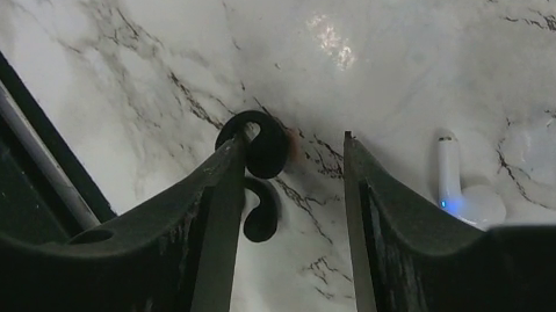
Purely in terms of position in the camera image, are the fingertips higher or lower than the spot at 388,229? higher
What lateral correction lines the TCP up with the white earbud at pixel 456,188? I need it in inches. 2.0 inches right
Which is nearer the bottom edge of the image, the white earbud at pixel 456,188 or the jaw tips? the white earbud at pixel 456,188
